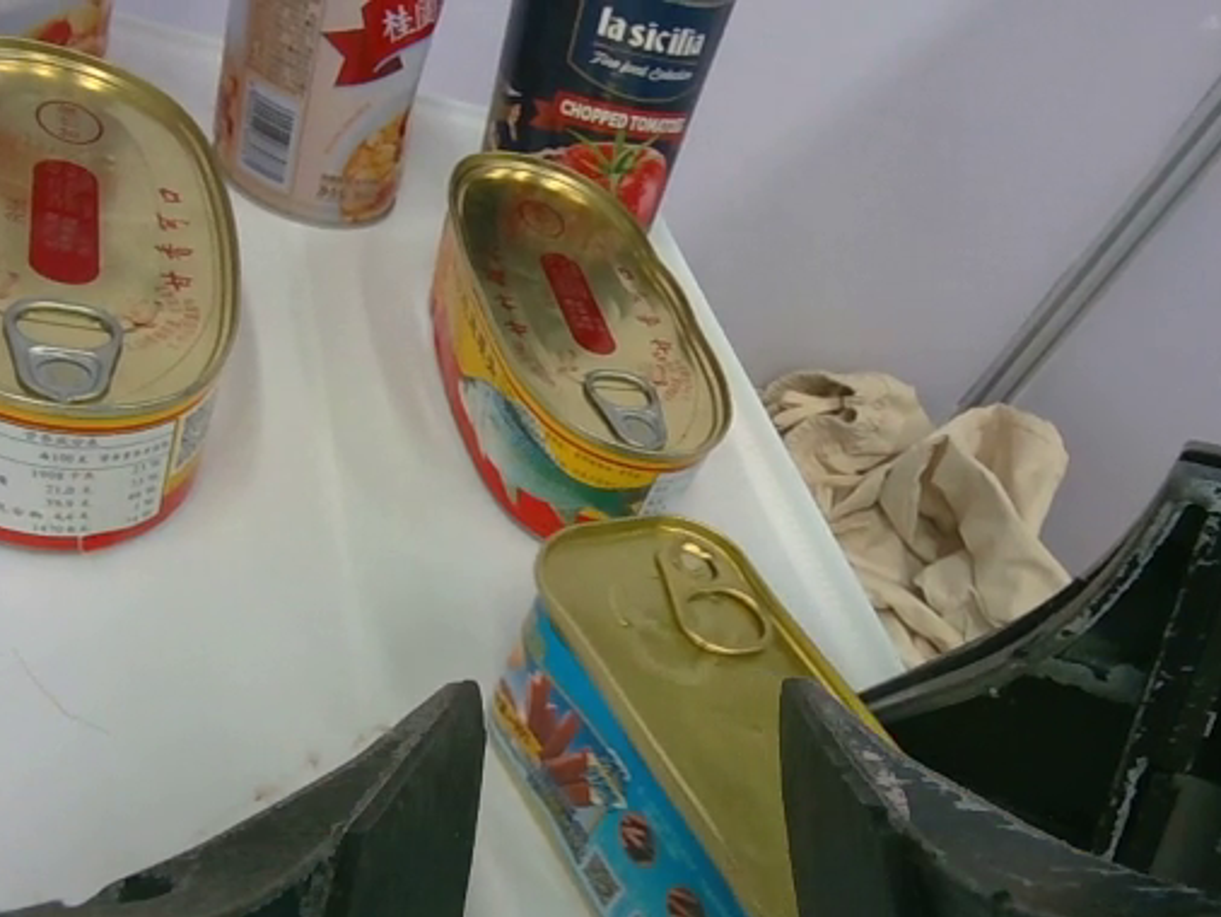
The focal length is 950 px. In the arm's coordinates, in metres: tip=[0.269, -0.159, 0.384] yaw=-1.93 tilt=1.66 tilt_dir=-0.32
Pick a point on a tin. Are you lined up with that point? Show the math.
Tin: pixel (51, 235)
Spot straight below the gripper: (500, 886)
Error right in the image ≈ -0.130 m
Error up in the image ≈ 0.113 m
Image right, in the arm's axes = (cos(yaw), sin(yaw)) = (cos(-1.93), sin(-1.93)) = (-0.352, -0.936)
Image up, in the arm's axes = (-sin(yaw), cos(yaw)) = (0.936, -0.352)
Move = error right × image right + error up × image up = -0.130 × (-0.352, -0.936) + 0.113 × (0.936, -0.352) = (0.152, 0.082) m
New position = tip + move = (0.269, -0.159) + (0.152, 0.082) = (0.421, -0.077) m
Distance to move = √(0.152² + 0.082²) = 0.173 m
Lined up (within 0.02 m)? 0.173 ≥ 0.02, so no
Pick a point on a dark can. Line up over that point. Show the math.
Dark can: pixel (604, 78)
Spot straight below the gripper: (500, 886)
Error right in the image ≈ -0.015 m, ignoring height (the point only appears right of the landing spot because of the viewpoint)
Error up in the image ≈ 0.247 m
Image right, in the arm's axes = (cos(yaw), sin(yaw)) = (cos(-1.93), sin(-1.93)) = (-0.352, -0.936)
Image up, in the arm's axes = (-sin(yaw), cos(yaw)) = (0.936, -0.352)
Move = error right × image right + error up × image up = -0.015 × (-0.352, -0.936) + 0.247 × (0.936, -0.352) = (0.236, -0.073) m
New position = tip + move = (0.269, -0.159) + (0.236, -0.073) = (0.505, -0.232) m
Distance to move = √(0.236² + (-0.073)²) = 0.247 m
Lined up before the move (within 0.02 m)? 0.247 ≥ 0.02, so no
